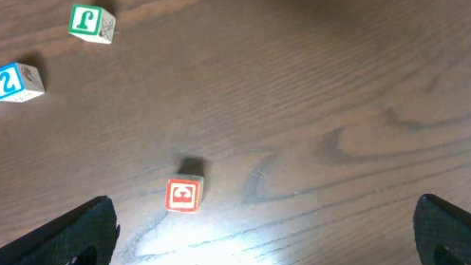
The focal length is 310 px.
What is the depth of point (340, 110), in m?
0.33
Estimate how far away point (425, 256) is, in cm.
8.6
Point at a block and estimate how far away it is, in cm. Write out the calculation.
Location: (91, 26)
Edge pixels: (89, 41), (95, 6)
Span in pixels = √((95 - 89)² + (41 - 6)²) = 36 px
Actual span ≈ 3.5 cm
Distance = focal length · actual span / span in pixels = 310 · 3.5 / 36 = 30.1 cm
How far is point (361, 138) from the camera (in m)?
0.33
